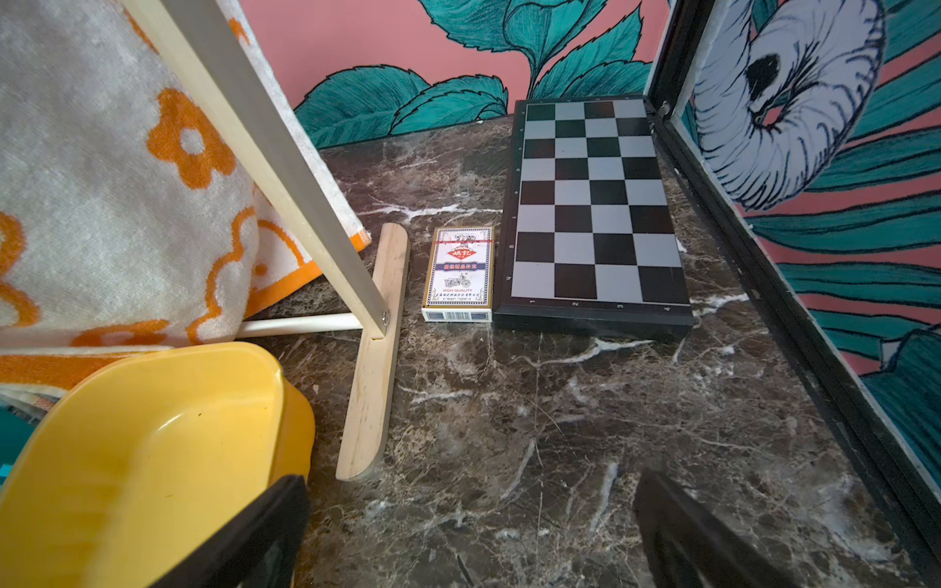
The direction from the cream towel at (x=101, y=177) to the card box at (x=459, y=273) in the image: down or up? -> Down
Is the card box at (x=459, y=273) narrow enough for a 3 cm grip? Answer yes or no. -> No
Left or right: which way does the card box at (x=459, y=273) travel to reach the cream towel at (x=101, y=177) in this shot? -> Left
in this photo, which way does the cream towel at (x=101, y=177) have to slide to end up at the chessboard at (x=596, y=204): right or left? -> Right
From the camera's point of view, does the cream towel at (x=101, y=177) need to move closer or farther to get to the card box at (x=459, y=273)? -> Farther
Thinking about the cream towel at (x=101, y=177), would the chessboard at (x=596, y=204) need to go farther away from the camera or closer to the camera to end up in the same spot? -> Closer
